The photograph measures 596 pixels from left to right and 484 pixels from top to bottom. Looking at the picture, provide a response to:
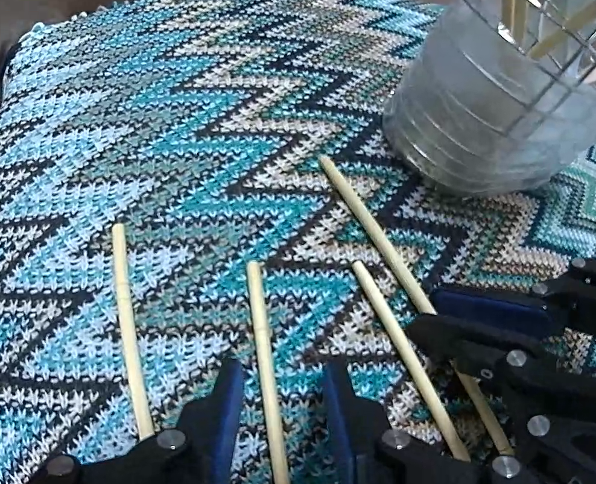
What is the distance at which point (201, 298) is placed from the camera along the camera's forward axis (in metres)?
0.139

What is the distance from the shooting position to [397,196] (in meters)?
0.180

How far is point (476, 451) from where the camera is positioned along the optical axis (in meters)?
0.127

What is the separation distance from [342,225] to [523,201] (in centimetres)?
13.1

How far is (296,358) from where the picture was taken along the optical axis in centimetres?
13.5

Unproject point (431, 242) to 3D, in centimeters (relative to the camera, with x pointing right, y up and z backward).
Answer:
(6.4, 0.0, -17.2)

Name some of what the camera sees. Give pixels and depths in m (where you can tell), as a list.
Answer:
- zigzag cloth (169, 138): 0.173 m
- clear wire-framed utensil holder (483, 126)
- outermost chopstick (127, 325): 0.125 m

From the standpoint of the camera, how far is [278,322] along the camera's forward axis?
140 mm

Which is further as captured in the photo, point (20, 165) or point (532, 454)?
point (20, 165)

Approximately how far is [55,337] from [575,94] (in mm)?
238

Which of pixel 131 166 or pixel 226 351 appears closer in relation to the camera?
pixel 226 351

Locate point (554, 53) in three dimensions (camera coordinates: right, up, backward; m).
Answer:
(0.105, 0.080, -0.110)

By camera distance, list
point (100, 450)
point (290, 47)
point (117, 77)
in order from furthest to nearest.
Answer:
point (290, 47) > point (117, 77) > point (100, 450)

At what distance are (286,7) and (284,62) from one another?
0.081 metres

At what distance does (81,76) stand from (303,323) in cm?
19.5

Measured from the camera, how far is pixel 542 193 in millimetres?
217

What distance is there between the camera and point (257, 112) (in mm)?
190

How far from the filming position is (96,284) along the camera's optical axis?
13.2cm
